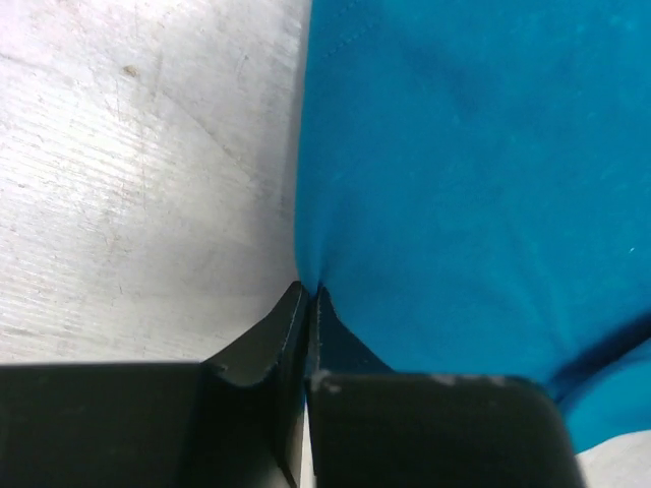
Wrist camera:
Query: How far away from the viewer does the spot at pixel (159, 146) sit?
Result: 0.119 m
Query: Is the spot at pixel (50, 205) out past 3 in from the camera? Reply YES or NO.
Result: YES
